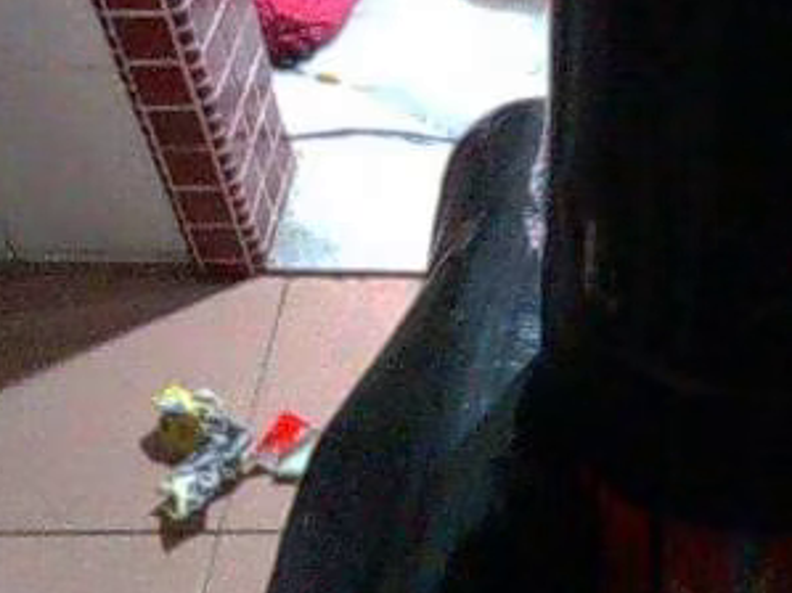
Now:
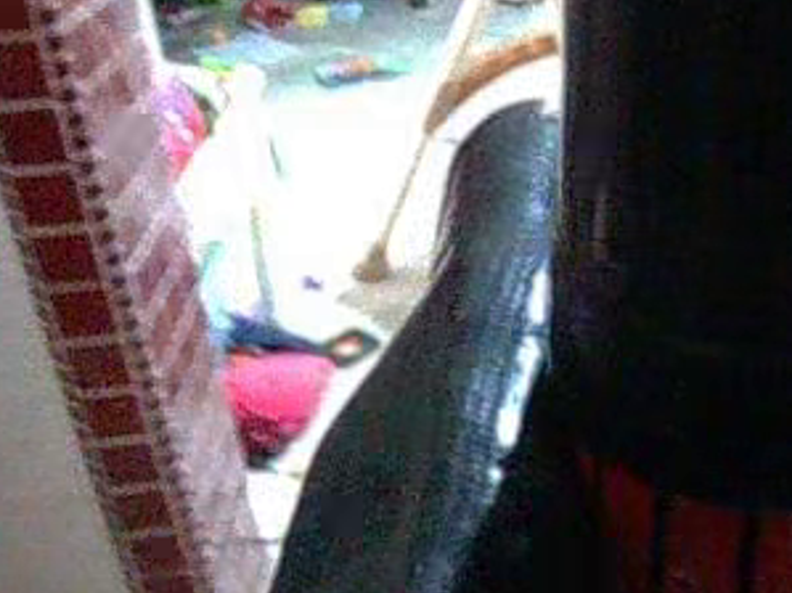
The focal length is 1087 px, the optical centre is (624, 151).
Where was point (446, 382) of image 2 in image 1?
on the gripper
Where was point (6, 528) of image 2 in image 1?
[31, 87]
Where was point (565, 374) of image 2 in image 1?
on the gripper
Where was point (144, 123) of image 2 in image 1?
out of view
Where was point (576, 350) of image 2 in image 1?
on the gripper
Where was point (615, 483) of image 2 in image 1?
on the gripper
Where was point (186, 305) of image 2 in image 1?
out of view
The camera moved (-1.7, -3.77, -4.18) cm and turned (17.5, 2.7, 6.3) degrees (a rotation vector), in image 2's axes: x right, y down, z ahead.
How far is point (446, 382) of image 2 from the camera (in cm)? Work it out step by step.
Same point in image 1: it moves with the camera, so can't triangulate
Depth: about 6.1 cm
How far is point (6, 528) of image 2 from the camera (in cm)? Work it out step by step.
Same point in image 1: (31, 87)
Lens distortion: small
With the camera's turn undone = (31, 87) rotated by (-17.5, -2.7, -6.3) degrees = (-47, 502)
Shift in x = -47 - 6 = -53 px
Pixels from centre = -47 - 624 = -671 px
Depth = (focal length * move right - pixels from centre * move ahead) / shift = (1087 * (-1.7) - (-671) * (-4.18)) / (-53) = (-1847.9 - 2804.78) / (-53) = -4652.68 / (-53) = 87.8 cm
